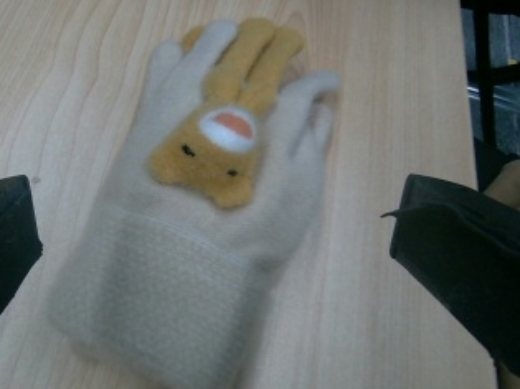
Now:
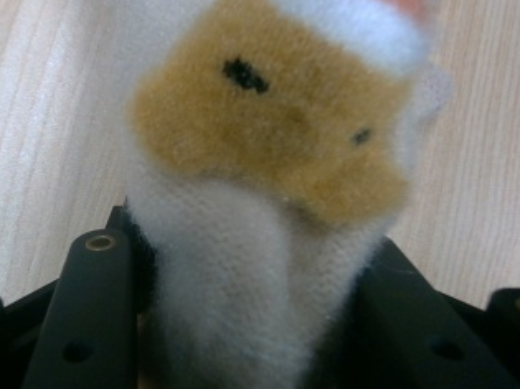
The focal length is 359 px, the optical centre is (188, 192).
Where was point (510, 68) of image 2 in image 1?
[412, 141]
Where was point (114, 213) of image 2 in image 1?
hidden
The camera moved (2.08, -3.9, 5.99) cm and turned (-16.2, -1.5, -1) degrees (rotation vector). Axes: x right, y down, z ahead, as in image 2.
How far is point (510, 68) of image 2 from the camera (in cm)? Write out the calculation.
Same point in image 1: (412, 141)
Lens distortion: small
Without the rotation = (412, 141) rotated by (16.2, 1.5, 1) degrees = (447, 33)
Shift in x = 447 - 510 = -63 px
Pixels from centre = 447 - 188 = 259 px
Depth = (focal length · move right - pixels from centre · move ahead) / shift = (359 · 2.08 - 259 · 5.99) / (-63) = (746.72 - 1551.41) / (-63) = -804.69 / (-63) = 12.8 cm
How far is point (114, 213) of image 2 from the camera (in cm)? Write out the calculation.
Same point in image 1: hidden, so can't triangulate
Estimated depth ≈ 9.6 cm
